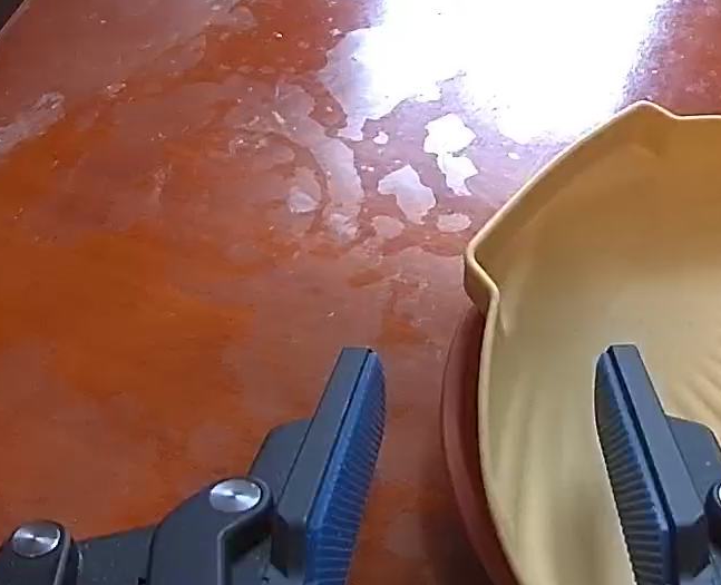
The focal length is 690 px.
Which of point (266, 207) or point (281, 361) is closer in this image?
point (281, 361)

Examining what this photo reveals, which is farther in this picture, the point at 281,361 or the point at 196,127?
the point at 196,127

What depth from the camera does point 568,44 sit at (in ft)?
0.770

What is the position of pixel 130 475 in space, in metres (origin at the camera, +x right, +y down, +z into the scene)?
(-0.053, 0.042, 0.145)

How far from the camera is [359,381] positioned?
4.49 inches

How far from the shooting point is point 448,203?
19.0cm

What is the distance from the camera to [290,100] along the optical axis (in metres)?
0.212

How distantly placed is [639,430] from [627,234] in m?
0.074

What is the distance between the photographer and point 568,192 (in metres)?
0.150

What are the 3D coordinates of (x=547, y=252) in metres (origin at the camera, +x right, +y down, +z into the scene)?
(0.041, -0.008, 0.146)

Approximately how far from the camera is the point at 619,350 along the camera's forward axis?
11.1 centimetres

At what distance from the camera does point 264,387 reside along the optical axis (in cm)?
15.9

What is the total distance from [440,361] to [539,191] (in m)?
0.048

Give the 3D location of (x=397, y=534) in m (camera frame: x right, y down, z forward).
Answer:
(0.006, 0.052, 0.140)

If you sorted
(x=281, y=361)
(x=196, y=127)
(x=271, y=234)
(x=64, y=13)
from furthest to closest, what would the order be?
(x=64, y=13) > (x=196, y=127) > (x=271, y=234) > (x=281, y=361)

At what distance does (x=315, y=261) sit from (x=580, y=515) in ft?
0.307

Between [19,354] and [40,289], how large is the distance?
2.0 centimetres

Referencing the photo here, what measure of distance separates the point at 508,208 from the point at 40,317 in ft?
0.397

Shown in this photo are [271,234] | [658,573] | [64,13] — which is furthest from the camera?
[64,13]

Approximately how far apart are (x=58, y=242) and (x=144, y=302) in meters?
0.035

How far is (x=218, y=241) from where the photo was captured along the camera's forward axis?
18.1 centimetres

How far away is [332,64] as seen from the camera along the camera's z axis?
222mm

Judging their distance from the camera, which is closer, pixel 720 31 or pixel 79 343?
pixel 79 343
